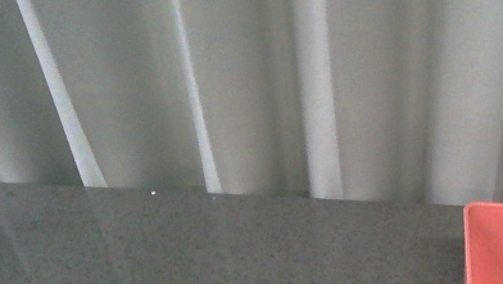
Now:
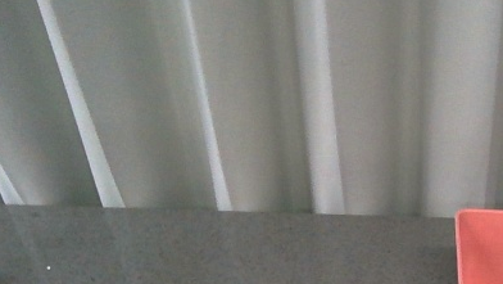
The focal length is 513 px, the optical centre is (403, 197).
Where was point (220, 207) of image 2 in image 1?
[209, 189]
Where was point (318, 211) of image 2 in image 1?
[315, 195]
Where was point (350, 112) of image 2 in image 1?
[350, 90]
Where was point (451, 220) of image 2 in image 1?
[457, 210]
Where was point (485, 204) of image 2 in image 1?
[495, 192]
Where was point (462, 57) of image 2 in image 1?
[475, 31]
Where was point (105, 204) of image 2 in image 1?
[86, 184]
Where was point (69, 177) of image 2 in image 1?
[48, 154]
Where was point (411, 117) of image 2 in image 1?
[416, 96]
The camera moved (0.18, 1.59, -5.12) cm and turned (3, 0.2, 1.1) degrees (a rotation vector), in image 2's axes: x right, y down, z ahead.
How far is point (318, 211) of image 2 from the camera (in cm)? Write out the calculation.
Match in image 1: (315, 195)
Lens distortion: small
Without the rotation = (315, 195) rotated by (-3, -0.2, -1.1) degrees = (313, 224)
Shift in y = 224 - 211 = 13 px
Pixels from centre = 224 - 197 = 27 px
Depth = (focal length * move down - pixels from centre * move ahead) / shift = (513 * 1.59 - 27 * (-5.12)) / 13 = (815.67 - (-138.24)) / 13 = 953.91 / 13 = 73.4 cm
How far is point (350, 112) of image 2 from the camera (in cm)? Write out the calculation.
Match in image 1: (350, 90)
Lens distortion: small
Without the rotation = (350, 90) rotated by (-3, -0.2, -1.1) degrees = (347, 119)
Shift in y = 119 - 112 = 7 px, too small to triangulate
Estimated depth ≈ 63.8 cm
